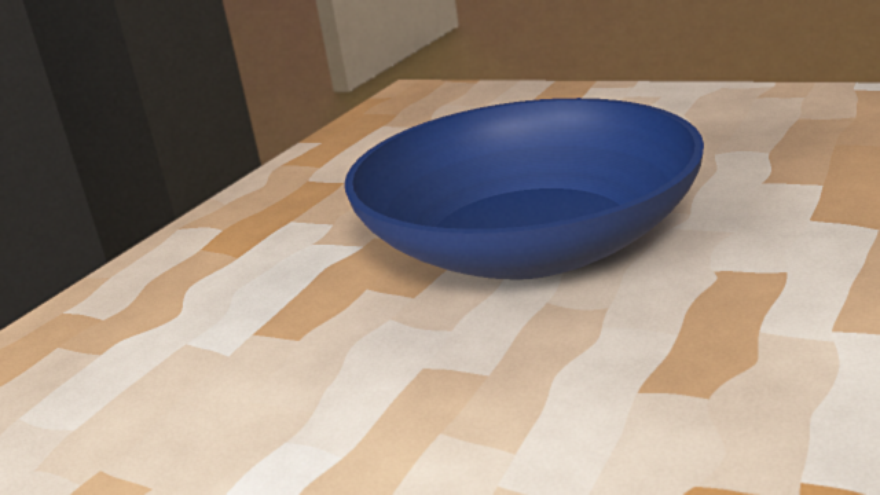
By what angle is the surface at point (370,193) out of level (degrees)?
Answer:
about 58 degrees
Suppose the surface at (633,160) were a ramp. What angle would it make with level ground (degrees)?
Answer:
about 44 degrees
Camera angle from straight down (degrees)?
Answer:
about 65 degrees
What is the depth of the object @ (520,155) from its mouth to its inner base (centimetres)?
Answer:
about 2.9 centimetres
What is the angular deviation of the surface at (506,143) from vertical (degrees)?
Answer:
about 41 degrees
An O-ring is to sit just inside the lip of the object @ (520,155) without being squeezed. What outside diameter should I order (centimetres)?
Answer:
about 12.5 centimetres
